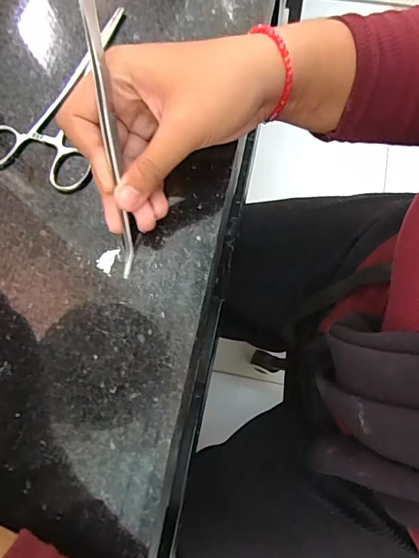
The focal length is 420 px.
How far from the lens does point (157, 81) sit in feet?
0.714

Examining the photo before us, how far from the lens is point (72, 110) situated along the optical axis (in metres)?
0.221

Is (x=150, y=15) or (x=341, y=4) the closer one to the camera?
(x=150, y=15)

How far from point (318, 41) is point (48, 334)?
0.226 m

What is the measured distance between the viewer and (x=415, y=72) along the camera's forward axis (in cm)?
27.3

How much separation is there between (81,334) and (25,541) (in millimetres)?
101

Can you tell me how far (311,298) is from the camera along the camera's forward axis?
46.4 centimetres

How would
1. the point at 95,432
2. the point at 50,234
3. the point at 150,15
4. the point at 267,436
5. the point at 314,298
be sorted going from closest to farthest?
the point at 95,432 → the point at 50,234 → the point at 150,15 → the point at 314,298 → the point at 267,436

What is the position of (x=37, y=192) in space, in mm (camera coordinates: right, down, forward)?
(-109, -55, 272)

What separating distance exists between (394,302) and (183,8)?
260mm

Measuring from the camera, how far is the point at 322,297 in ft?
1.447

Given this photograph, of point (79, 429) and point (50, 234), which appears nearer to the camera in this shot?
point (79, 429)

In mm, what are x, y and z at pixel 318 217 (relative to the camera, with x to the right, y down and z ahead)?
(131, -74, 495)

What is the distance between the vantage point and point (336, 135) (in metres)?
0.289

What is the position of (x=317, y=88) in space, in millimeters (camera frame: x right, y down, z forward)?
(66, -115, 252)

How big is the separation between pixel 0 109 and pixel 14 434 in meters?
0.214

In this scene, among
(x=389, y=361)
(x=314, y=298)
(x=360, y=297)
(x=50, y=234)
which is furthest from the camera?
(x=314, y=298)

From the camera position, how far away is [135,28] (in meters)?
0.308

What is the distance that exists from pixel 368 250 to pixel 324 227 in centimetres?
7.0

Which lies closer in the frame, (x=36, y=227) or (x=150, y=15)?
(x=36, y=227)

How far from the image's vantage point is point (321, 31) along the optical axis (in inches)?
9.43

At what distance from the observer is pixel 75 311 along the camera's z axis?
24.5 cm

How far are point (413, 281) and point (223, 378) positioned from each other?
76.7cm
